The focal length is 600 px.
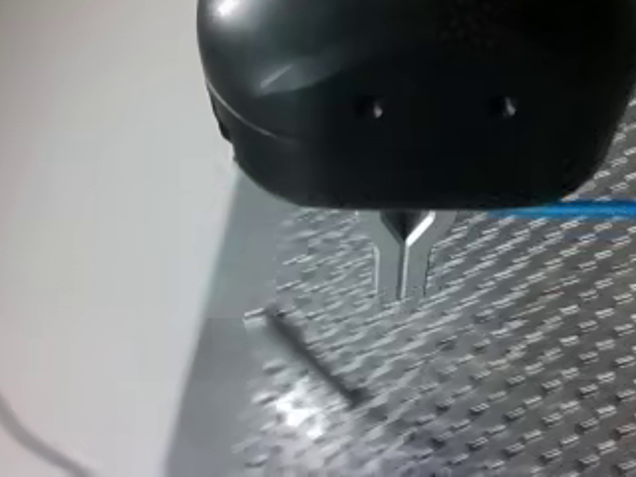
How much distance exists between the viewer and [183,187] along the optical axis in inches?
18.89

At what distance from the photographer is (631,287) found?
359 millimetres

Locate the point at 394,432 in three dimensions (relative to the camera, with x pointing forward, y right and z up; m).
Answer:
(0.358, 0.046, -0.117)

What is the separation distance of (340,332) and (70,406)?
0.194m

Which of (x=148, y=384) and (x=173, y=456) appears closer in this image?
(x=173, y=456)

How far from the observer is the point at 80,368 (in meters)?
0.434

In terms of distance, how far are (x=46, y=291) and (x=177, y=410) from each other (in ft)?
0.495

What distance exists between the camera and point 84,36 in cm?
58.7

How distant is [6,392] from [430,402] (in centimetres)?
29.9

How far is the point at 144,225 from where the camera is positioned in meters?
0.473

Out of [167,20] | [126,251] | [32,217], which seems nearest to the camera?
[126,251]

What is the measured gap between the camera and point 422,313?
1.265ft

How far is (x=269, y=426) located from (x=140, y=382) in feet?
0.326

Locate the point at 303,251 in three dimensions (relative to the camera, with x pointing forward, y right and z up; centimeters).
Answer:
(42.7, -1.0, -0.9)

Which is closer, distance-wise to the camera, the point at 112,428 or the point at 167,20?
the point at 112,428

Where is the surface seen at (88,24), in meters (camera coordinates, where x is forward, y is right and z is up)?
(0.592, -0.216, 0.201)

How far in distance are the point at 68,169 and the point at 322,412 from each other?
303 mm

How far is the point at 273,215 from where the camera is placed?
44.8 centimetres

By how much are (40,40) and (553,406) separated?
0.555 metres

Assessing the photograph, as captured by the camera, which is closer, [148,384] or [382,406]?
[382,406]

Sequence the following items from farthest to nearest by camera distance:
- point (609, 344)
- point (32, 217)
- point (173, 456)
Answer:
point (32, 217)
point (173, 456)
point (609, 344)

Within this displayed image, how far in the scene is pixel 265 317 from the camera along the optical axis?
0.413 metres

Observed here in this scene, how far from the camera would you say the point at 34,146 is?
1.770ft
